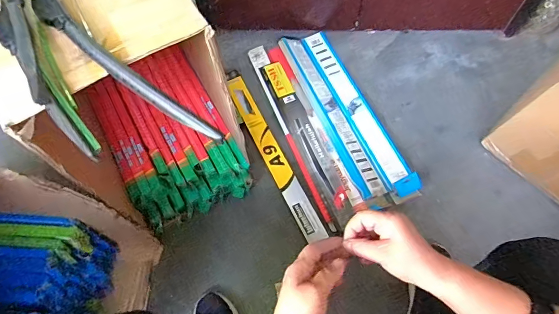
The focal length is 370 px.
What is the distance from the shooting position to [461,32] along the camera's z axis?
1.08 m

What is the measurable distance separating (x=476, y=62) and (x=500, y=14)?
0.557ft

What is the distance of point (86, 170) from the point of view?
84.5 cm

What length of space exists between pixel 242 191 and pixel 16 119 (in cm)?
53.0

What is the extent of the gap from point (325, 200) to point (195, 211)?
31.9 centimetres

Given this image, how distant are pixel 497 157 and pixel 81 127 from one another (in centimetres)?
92.8

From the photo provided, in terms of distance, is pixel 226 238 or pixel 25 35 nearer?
pixel 25 35

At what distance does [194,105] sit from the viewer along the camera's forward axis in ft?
2.96

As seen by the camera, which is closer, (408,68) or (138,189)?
(138,189)

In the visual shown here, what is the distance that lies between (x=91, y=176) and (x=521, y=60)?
3.943 feet

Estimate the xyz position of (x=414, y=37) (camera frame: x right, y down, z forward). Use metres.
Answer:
(0.409, -0.363, 1.115)

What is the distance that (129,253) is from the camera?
90.3 centimetres

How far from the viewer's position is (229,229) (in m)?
0.91

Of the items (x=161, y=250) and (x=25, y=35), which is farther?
(x=161, y=250)

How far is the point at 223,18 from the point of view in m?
1.10

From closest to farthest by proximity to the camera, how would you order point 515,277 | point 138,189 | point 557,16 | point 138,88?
point 138,88, point 515,277, point 138,189, point 557,16

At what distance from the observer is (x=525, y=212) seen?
0.88 m

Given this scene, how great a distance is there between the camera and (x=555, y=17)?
1.03 meters

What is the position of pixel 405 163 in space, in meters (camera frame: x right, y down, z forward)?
(0.314, 0.016, 0.918)

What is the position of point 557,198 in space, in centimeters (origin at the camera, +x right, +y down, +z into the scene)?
(64.8, 9.7, 86.4)

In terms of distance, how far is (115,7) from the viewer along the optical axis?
493 mm

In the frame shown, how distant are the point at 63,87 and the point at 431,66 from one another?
96.0cm

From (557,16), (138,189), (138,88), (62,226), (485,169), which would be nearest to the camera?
(138,88)
